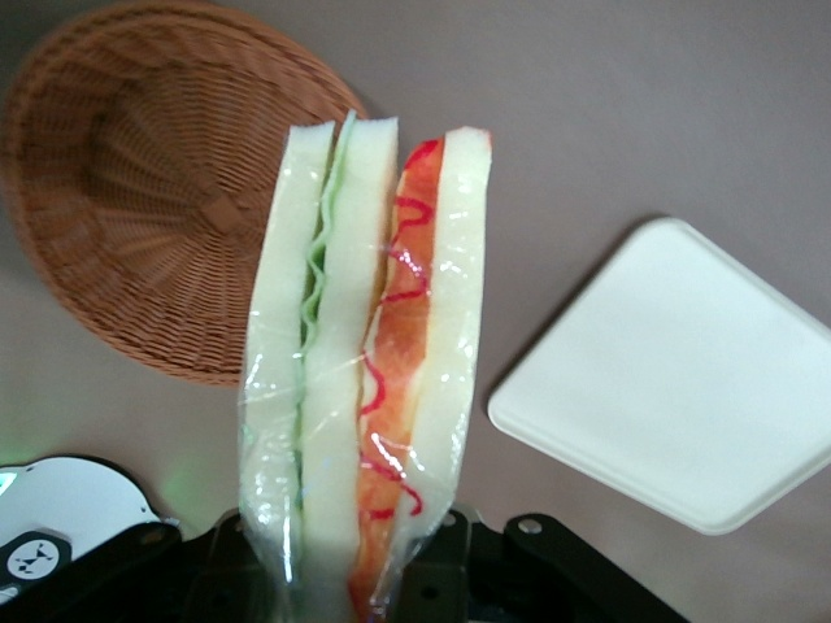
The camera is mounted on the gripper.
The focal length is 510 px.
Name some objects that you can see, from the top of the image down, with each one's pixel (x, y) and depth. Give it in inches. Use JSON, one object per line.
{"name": "brown wicker basket", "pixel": [142, 143], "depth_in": 15.1}
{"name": "white rectangular tray", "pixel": [678, 380], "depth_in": 20.2}

